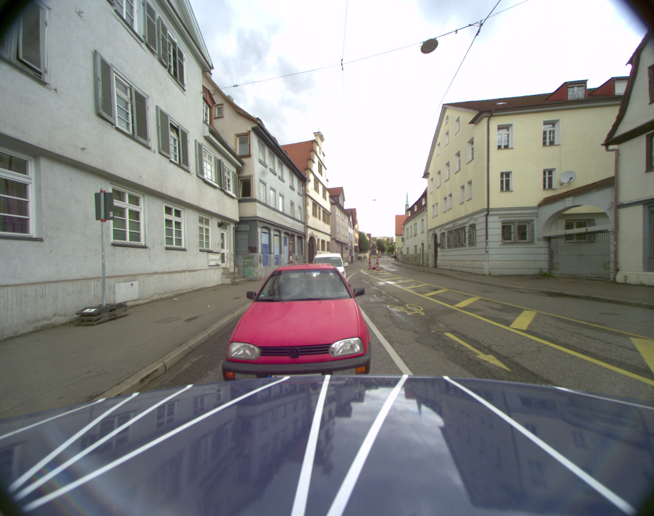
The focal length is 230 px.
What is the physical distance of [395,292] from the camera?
880 centimetres

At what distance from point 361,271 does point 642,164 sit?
45.5 ft

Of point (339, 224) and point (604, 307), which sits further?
point (339, 224)

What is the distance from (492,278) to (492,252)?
17.4 ft

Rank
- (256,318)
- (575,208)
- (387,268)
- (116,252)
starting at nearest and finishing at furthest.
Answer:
(256,318) < (116,252) < (575,208) < (387,268)

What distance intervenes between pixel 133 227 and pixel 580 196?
1845 cm

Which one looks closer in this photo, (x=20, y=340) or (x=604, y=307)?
(x=20, y=340)

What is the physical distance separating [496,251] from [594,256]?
20.4ft

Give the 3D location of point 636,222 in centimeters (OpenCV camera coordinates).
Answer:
(1189, -146, 886)

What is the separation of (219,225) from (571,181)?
1761 centimetres

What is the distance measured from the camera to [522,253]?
54.1 feet

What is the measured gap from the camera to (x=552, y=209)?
12.3 m

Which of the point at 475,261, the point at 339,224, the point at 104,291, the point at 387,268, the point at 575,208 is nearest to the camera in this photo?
the point at 104,291

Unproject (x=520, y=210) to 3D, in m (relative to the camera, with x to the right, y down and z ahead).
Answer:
(12.50, -3.24, 14.92)

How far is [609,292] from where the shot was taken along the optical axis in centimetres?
795

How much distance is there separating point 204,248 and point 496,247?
744 inches

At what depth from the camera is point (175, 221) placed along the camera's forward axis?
8.96 metres

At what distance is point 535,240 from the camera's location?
1640cm

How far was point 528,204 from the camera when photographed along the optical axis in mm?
13873

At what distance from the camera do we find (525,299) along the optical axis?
294 inches

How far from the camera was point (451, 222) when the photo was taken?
16743 mm

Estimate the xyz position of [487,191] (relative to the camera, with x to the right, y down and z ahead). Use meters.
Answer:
(11.30, -4.88, 16.31)

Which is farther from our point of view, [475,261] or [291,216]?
[291,216]
